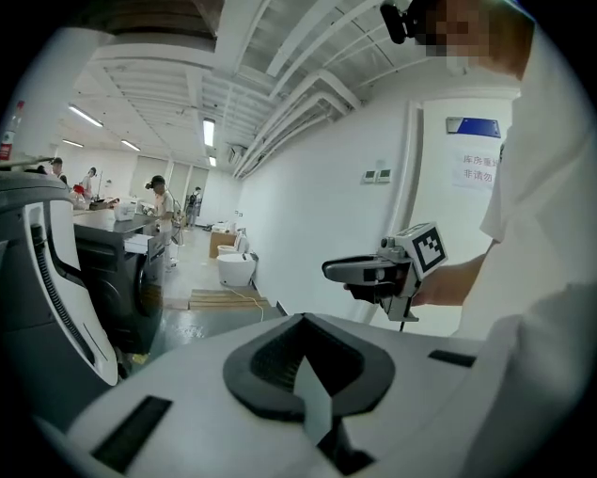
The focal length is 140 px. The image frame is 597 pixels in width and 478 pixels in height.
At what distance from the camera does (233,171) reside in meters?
4.399

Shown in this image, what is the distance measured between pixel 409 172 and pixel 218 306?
2.149 metres

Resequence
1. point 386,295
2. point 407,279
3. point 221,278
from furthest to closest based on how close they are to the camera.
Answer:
point 221,278 > point 386,295 > point 407,279

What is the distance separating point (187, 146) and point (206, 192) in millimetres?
1606

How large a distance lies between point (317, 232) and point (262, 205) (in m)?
1.726

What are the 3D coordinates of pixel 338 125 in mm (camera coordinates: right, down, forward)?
(403, -1144, 1173)

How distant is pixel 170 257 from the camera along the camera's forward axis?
233.7 centimetres

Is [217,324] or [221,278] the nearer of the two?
[217,324]

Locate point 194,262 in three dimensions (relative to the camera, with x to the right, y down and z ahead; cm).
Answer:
(-216.7, 49.4, 253.4)

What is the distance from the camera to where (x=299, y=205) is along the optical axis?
1.570 metres

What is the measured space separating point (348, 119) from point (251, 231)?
2.647 m

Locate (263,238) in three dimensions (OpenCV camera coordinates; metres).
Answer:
(-0.588, -0.008, 2.349)

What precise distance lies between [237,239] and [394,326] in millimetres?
3157

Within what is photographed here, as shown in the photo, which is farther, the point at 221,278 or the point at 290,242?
the point at 221,278

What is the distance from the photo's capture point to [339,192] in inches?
42.54

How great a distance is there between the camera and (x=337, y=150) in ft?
3.806

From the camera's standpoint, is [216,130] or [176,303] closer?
[176,303]

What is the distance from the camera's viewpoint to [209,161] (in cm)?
384.5

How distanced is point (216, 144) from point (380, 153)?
391.4 centimetres

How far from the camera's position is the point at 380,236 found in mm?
759

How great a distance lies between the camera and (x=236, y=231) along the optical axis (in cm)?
337.6

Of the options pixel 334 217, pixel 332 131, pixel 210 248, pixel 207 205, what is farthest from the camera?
pixel 207 205

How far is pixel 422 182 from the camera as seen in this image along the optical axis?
541 mm
